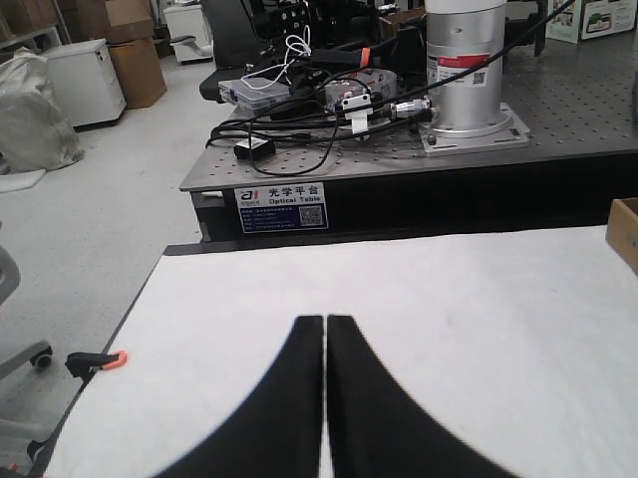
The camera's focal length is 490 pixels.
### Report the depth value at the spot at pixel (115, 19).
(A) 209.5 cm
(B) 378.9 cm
B

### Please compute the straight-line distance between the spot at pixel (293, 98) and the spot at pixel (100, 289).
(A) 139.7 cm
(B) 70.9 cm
A

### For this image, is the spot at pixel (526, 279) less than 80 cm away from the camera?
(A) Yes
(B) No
A

